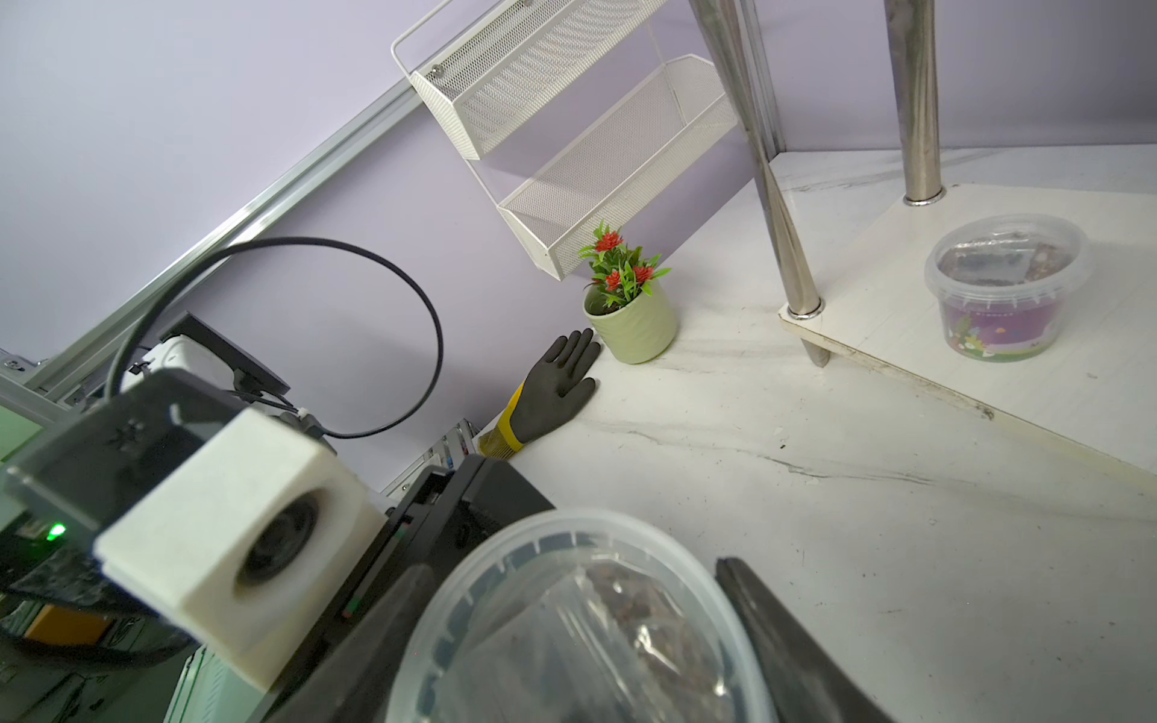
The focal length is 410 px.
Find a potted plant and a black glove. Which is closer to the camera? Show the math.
Potted plant: pixel (628, 309), depth ≈ 48.6 cm
Black glove: pixel (556, 390), depth ≈ 57.4 cm
Compare the depths: 48.6 < 57.4
Closer: potted plant
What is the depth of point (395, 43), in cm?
48.0
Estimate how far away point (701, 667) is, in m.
0.073
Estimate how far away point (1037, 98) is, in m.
0.441
